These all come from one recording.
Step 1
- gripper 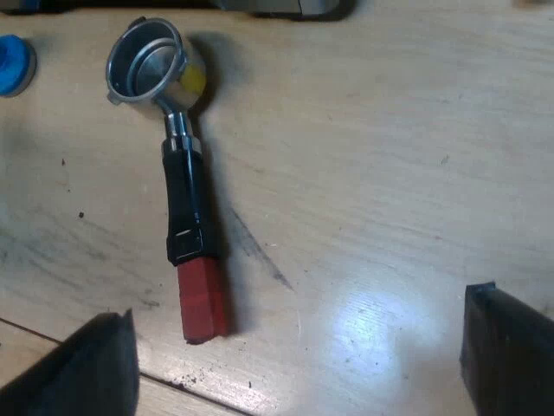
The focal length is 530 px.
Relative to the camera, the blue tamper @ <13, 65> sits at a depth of 41.8 centimetres.
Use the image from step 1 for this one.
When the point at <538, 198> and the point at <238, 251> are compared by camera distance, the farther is the point at <238, 251>.
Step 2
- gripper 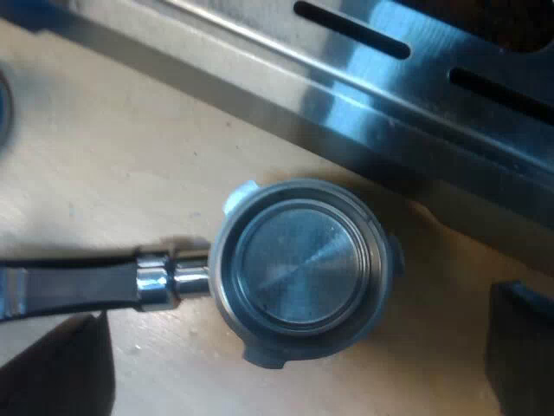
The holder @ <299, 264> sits 18.1 centimetres from the camera.
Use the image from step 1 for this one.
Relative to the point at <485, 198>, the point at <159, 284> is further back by 6.2 centimetres.
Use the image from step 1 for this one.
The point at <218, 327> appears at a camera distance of 30.3 centimetres.
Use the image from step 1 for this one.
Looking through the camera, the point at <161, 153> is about 37.0 centimetres away.
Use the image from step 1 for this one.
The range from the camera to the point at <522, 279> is 27.4 centimetres.
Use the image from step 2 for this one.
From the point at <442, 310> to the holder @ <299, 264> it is 6.4 centimetres.
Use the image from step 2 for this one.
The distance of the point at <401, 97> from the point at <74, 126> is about 13.8 centimetres.
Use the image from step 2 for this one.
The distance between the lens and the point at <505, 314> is 9.5 centimetres.
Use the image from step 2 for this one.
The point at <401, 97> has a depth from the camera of 14.9 centimetres.
